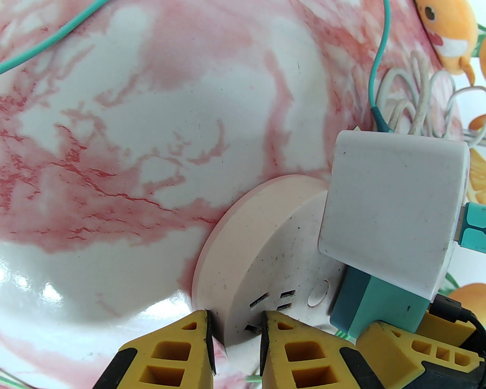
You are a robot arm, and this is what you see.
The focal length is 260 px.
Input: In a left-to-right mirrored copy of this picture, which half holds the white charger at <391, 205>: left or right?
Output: Left
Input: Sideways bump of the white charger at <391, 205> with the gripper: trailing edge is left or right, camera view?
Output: Left
